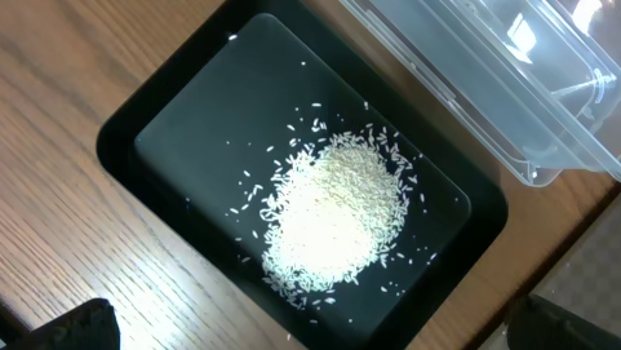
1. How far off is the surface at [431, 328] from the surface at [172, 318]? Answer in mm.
approx 214 millimetres
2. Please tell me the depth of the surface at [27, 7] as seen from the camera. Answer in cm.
Depth: 33.3 centimetres.
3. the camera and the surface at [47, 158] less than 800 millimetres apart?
yes
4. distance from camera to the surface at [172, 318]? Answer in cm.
33.4 centimetres or so.
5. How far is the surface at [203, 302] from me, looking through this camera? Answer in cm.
Approximately 33.7 centimetres.
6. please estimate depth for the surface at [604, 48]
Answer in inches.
14.1 inches, roughly.
